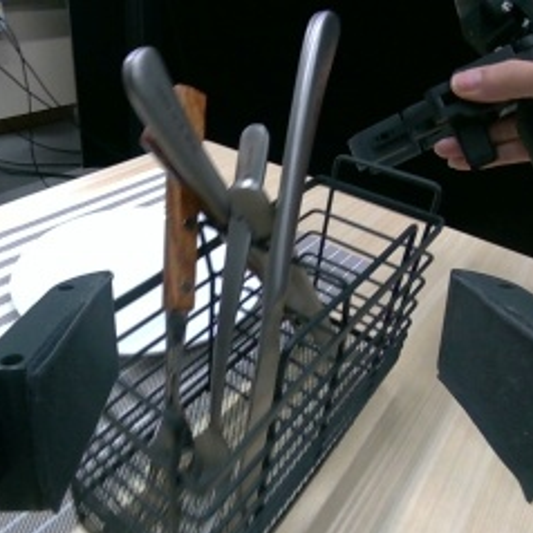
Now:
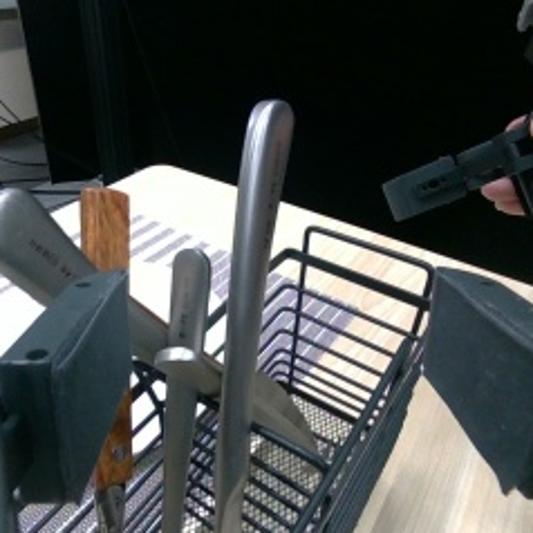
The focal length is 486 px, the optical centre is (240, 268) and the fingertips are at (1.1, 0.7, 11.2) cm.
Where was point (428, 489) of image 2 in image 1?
[427, 401]
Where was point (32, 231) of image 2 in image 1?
[160, 81]
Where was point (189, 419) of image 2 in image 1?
[242, 259]
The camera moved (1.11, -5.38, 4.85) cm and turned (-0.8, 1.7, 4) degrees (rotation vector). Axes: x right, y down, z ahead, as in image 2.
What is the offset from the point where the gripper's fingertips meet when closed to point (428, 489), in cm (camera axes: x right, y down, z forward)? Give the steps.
Same point in image 1: (427, 401)
Lens distortion: small
Without the rotation = (427, 401) rotated by (0.8, -1.7, -4) degrees = (418, 380)
Shift in y = 380 - 489 = -109 px
Pixels from centre = 380 - 268 = 112 px
Depth = (focal length * move down - pixels from centre * move ahead) / shift = (486 * (-5.38) - 112 * 4.85) / (-109) = (-2614.68 - 543.2) / (-109) = -3157.88 / (-109) = 29.0 cm
Right of the camera = (x - centre x) * depth / focal length = (428 - 240) * 29.0 / 486 = 11.2 cm
Down from the camera = (y - centre y) * depth / focal length = (489 - 268) * 29.0 / 486 = 13.2 cm
Offset = (right, down, depth) - fingertips = (11.2, 13.2, 29.0) - (1.1, 0.7, 11.2) = (10.1, 12.5, 17.8) cm
Would closing now pinch that exact spot? no
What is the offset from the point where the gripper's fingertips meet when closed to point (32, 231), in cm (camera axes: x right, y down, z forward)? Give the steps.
Same point in image 1: (160, 81)
Lens distortion: small
Without the rotation = (160, 81) rotated by (0.8, -1.7, -4) degrees = (131, 79)
Shift in y = 79 - 231 = -152 px
Pixels from centre = 79 - 268 = -189 px
Depth = (focal length * move down - pixels from centre * move ahead) / shift = (486 * (-5.38) - (-189) * 4.85) / (-152) = (-2614.68 - (-916.65)) / (-152) = -1698.03 / (-152) = 11.2 cm
Right of the camera = (x - centre x) * depth / focal length = (32 - 240) * 11.2 / 486 = -4.8 cm
Down from the camera = (y - centre y) * depth / focal length = (231 - 268) * 11.2 / 486 = -0.9 cm
Offset = (right, down, depth) - fingertips = (-4.8, -0.9, 11.2) - (1.1, 0.7, 11.2) = (-5.9, -1.6, 0.0) cm
Would closing now pinch that exact spot? no
